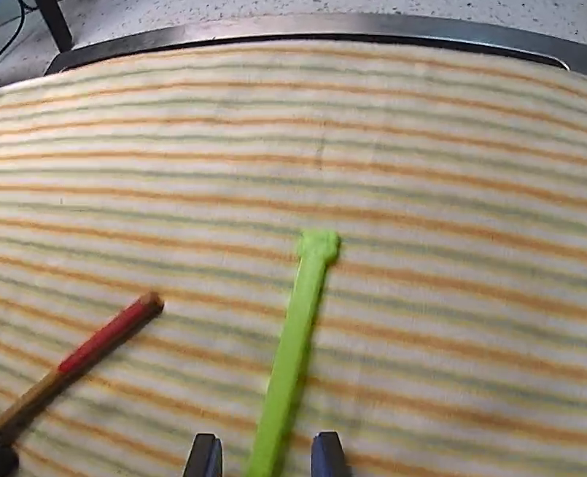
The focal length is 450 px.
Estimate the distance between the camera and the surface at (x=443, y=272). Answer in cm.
12.9 centimeters
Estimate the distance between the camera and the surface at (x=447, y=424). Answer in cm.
11.0 centimeters
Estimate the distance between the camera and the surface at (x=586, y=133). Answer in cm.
13.7 centimeters
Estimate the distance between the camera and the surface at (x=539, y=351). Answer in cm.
11.2 centimeters
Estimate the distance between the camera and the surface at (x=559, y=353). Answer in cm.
11.1 centimeters
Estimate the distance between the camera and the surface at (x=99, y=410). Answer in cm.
13.8 centimeters
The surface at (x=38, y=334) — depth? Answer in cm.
15.8 centimeters
